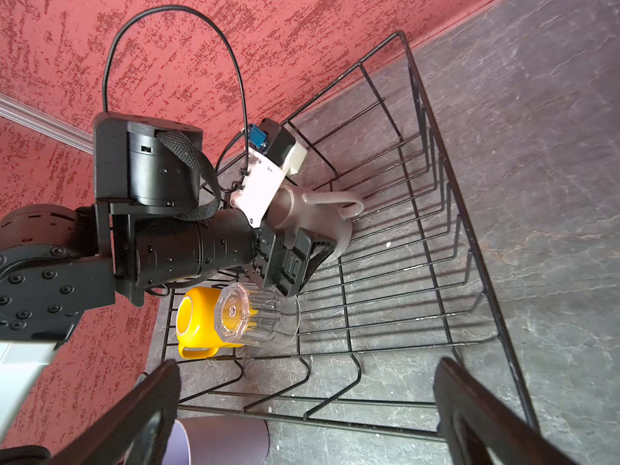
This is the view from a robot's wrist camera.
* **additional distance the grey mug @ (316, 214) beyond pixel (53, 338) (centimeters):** 13
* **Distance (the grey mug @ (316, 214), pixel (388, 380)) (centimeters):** 19
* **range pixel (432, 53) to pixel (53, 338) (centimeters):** 51
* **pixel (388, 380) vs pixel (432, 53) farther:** pixel (432, 53)
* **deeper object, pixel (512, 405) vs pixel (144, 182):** pixel (512, 405)
